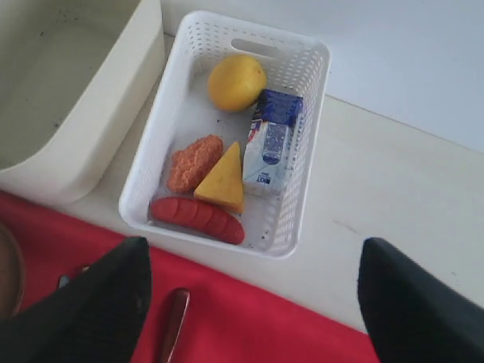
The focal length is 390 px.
Need the left-right offset of the yellow cheese-like block seen at (220, 187) wrt the fingertips. [m] left by 0.030 m
Relative to my fingertips, how far to the side is the lemon seen at (236, 81)? [m] left by 0.015 m
For alignment with the white lattice basket seen at (295, 60), would you move the gripper left or right? right
Do the fingers need to come up or go down in the wrist cam's view to aim at the white lattice basket seen at (295, 60)? up
How far ahead of the fingertips is the yellow cheese-like block seen at (220, 187), measured along the gripper's pointing direction? [m] 0.243 m
